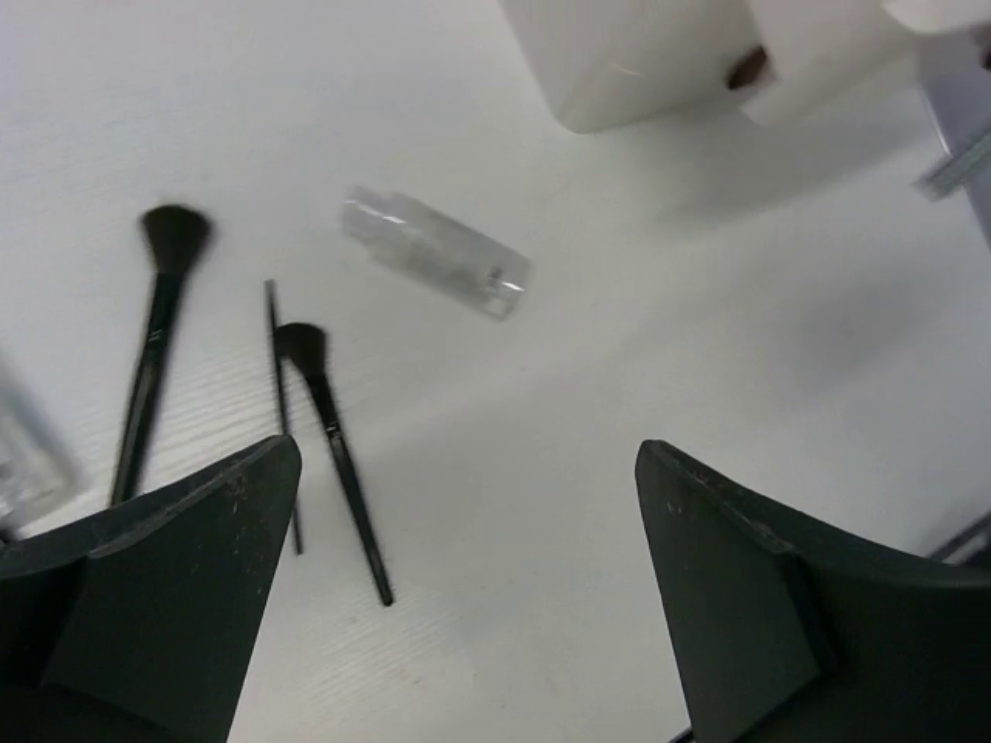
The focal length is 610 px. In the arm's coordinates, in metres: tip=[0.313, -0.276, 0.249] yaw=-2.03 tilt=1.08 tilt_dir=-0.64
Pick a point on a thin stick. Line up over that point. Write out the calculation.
Thin stick: pixel (281, 395)
Going straight down, the gripper lands at: (363, 468)
Error right in the picture ≈ -0.050 m
Error up in the picture ≈ 0.042 m
Picture right, in the arm's axes = (cos(yaw), sin(yaw)) = (cos(-2.03), sin(-2.03)) = (-0.443, -0.896)
Picture up, in the arm's axes = (-sin(yaw), cos(yaw)) = (0.896, -0.443)
Move = error right × picture right + error up × picture up = -0.050 × (-0.443, -0.896) + 0.042 × (0.896, -0.443) = (0.060, 0.026) m
Goal = tip + move = (0.313, -0.276) + (0.060, 0.026) = (0.373, -0.250) m
Length of the move = √(0.060² + 0.026²) = 0.065 m
Lined up before the move (within 0.02 m)? 0.065 ≥ 0.02, so no
